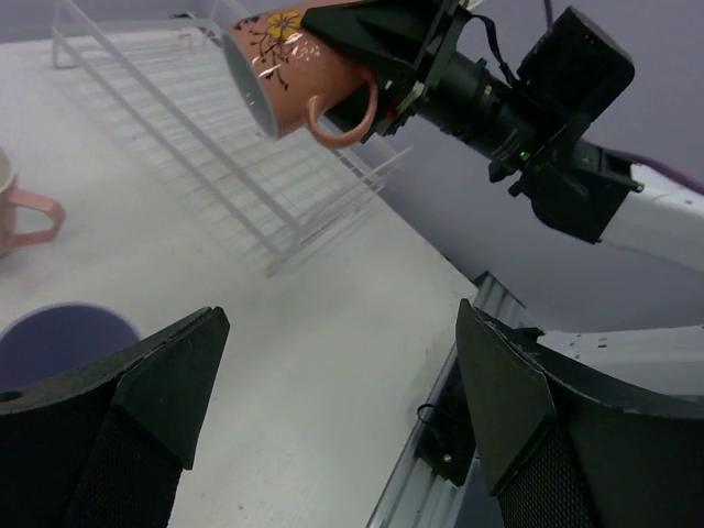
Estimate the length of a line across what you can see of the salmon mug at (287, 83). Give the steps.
True size ≈ 8.7 cm
Edge pixels: (242, 95), (358, 65)
Size in pixels = sqrt((358 - 242)^2 + (95 - 65)^2) = 120 px
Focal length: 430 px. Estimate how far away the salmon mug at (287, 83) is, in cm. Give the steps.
Distance from the camera = focal length * true size / size in pixels = 430 * 8.7 / 120 = 31.2 cm
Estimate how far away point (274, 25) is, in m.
0.28
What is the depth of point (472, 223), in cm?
75.9
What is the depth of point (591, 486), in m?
0.07
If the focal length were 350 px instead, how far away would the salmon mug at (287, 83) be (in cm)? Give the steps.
Distance from the camera = focal length * true size / size in pixels = 350 * 8.7 / 120 = 25.4 cm
